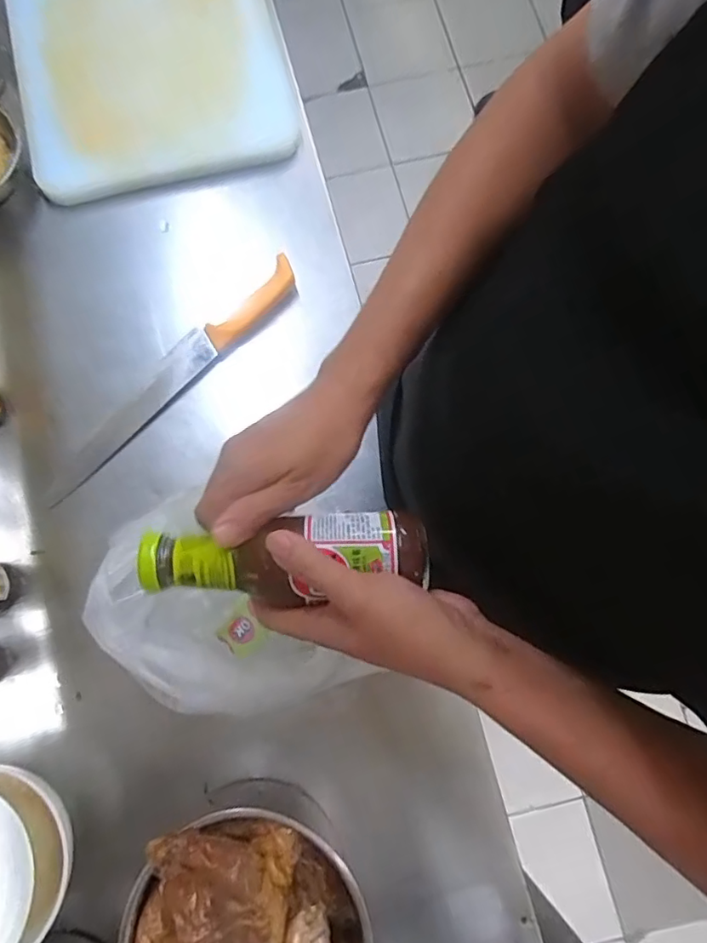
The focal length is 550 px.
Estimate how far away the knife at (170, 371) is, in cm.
65.6
